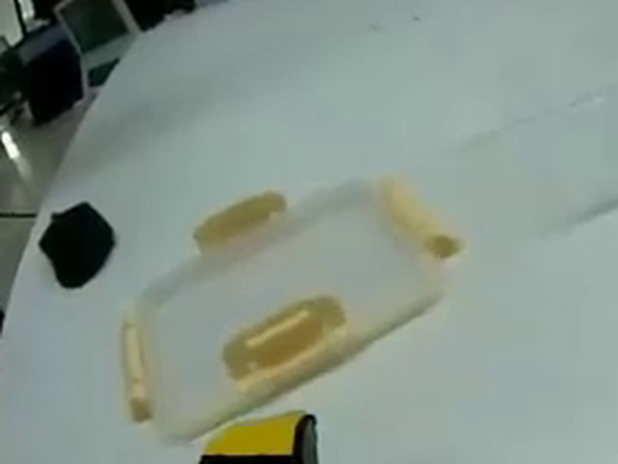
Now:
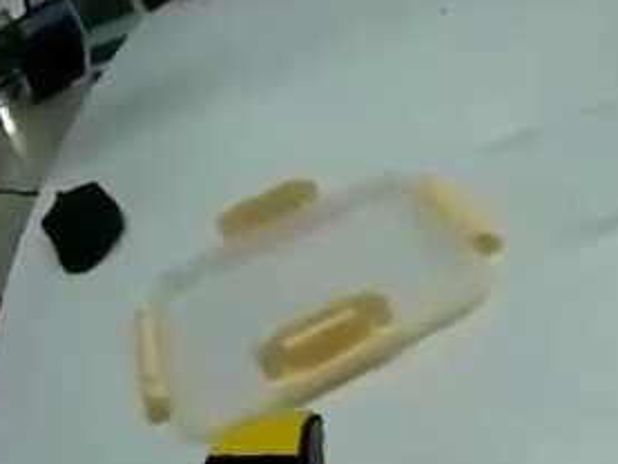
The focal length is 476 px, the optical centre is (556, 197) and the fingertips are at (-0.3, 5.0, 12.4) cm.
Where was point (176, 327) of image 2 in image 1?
[158, 335]
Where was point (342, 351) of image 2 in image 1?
[301, 351]
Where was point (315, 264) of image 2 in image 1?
[283, 271]
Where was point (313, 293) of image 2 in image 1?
[279, 299]
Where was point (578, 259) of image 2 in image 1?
[536, 257]
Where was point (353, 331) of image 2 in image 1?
[309, 332]
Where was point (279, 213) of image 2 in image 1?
[251, 224]
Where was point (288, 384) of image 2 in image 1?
[254, 383]
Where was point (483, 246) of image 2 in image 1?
[439, 249]
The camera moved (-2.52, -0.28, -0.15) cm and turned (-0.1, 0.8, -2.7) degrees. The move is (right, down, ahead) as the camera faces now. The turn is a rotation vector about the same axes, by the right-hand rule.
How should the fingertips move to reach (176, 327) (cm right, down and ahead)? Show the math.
In image 1: (158, 335)
Lens distortion: too large to triangulate
Estimated depth ≈ 18.2 cm
Right of the camera ≈ -19.9 cm
Down from the camera ≈ 6.8 cm
From the fingertips = (right, down, depth) - fingertips = (-19.9, 6.8, 18.2) - (-0.3, 5.0, 12.4) = (-19.6, 1.8, 5.8) cm
Between the fingers? no
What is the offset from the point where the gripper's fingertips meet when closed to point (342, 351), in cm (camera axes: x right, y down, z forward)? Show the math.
In image 1: (301, 351)
Lens distortion: too large to triangulate
Estimated depth ≈ 17.3 cm
Right of the camera ≈ -8.8 cm
Down from the camera ≈ 6.3 cm
From the fingertips = (right, down, depth) - fingertips = (-8.8, 6.3, 17.3) - (-0.3, 5.0, 12.4) = (-8.5, 1.3, 4.9) cm
Between the fingers? no
